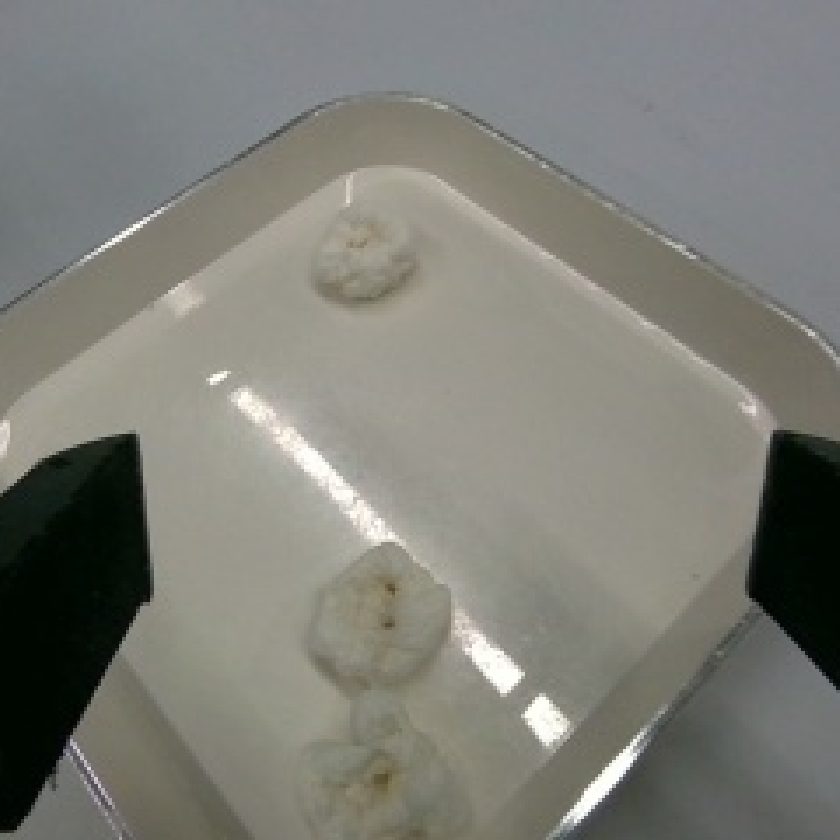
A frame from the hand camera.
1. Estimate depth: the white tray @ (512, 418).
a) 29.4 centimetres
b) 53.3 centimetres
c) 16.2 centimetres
c) 16.2 centimetres
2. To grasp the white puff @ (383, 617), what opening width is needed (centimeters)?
2.3 centimetres
